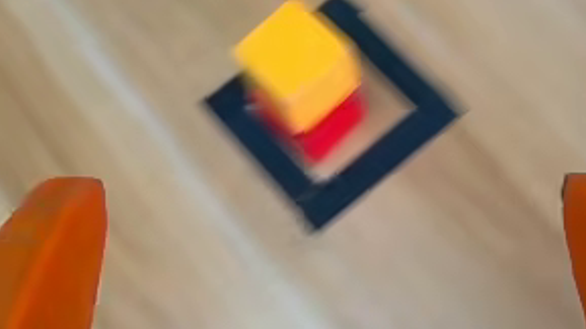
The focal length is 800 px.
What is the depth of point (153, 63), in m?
0.457
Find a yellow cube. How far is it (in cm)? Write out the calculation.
Pixel: (297, 59)
Edges: (262, 22), (335, 107)
Size in the image = √((335 − 262)² + (107 − 22)²) = 112 px
True size ≈ 5.3 cm
Distance = focal length × true size / size in the image = 800 × 5.3 / 112 = 37.9 cm
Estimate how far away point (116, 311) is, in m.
0.415
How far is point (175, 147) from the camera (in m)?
0.439
